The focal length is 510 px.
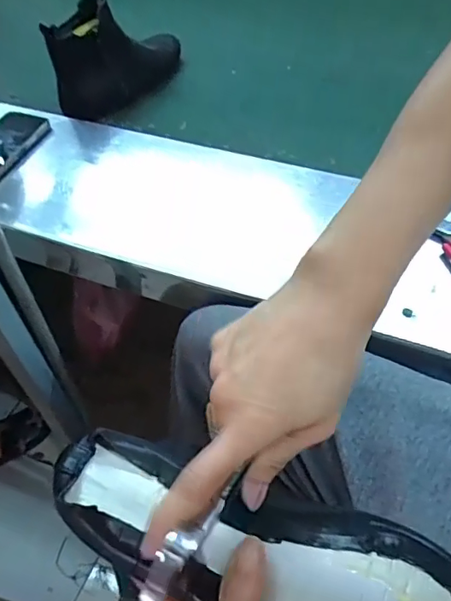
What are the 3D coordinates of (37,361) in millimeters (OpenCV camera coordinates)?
(-219, 71, 595)

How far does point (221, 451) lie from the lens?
0.247 m

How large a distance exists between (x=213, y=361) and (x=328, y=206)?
424 mm

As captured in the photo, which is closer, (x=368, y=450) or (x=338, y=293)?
(x=338, y=293)

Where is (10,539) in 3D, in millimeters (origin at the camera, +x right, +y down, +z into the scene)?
(-500, 556, 1173)

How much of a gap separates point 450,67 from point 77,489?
1.026 ft

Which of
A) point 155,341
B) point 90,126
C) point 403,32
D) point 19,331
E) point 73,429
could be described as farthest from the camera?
point 403,32

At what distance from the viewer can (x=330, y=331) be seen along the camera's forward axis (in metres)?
0.254

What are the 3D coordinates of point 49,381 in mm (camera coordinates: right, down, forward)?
(-214, 99, 623)

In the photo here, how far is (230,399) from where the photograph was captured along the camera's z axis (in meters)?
0.256

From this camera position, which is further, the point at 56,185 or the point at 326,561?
the point at 56,185

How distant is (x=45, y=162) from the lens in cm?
72.3

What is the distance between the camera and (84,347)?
1117 millimetres

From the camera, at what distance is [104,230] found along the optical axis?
27.39 inches

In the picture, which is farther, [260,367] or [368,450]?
[368,450]

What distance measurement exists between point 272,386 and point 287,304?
4.3cm

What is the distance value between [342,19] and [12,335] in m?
1.121

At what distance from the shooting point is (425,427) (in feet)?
1.455

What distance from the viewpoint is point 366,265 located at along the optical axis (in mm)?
261

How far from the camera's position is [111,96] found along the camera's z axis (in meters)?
0.803

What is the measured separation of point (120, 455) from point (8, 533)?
107.4cm

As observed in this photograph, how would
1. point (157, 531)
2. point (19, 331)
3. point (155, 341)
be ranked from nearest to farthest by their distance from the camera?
point (157, 531) < point (19, 331) < point (155, 341)

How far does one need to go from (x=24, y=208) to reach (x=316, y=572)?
1.906 feet
